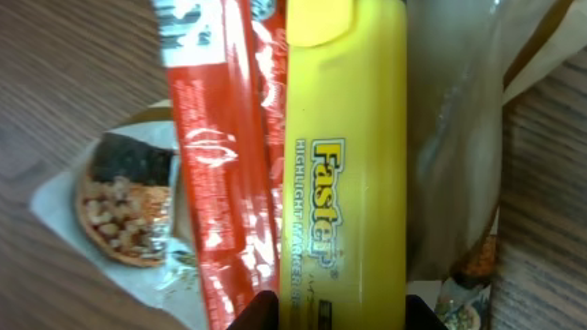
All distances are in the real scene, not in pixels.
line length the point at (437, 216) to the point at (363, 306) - 2.9 centimeters
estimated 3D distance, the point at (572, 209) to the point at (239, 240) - 8.3 centimeters
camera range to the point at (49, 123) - 20.9 centimeters
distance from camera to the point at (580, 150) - 10.3 centimeters
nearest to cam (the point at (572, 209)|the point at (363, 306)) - the point at (363, 306)
